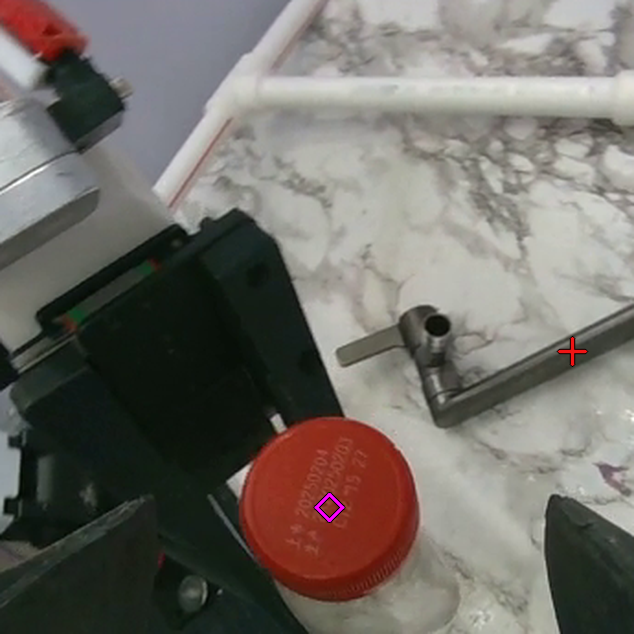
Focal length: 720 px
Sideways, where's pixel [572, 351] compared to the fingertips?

12.6 centimeters right or so.

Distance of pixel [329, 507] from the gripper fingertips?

0.6 centimeters from the fingertips.

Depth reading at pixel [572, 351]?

Roughly 44.0 centimeters.

